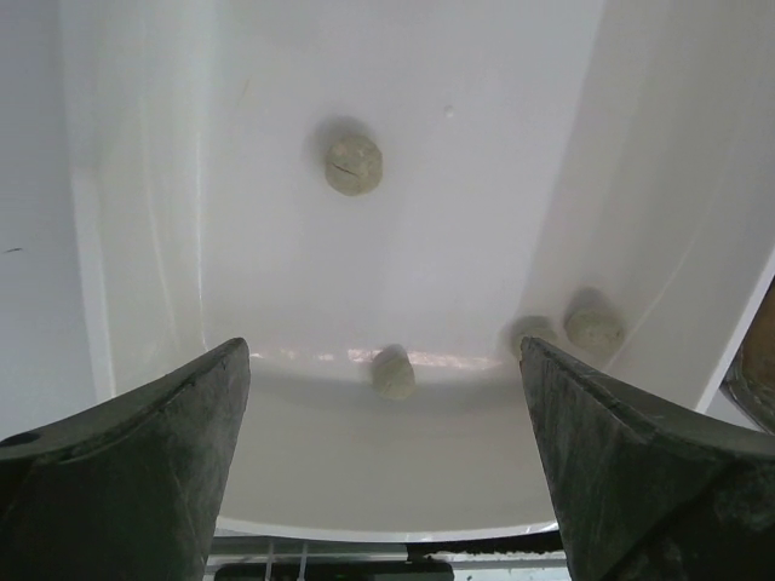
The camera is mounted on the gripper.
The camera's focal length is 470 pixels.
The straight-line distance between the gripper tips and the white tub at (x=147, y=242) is 0.15 m.
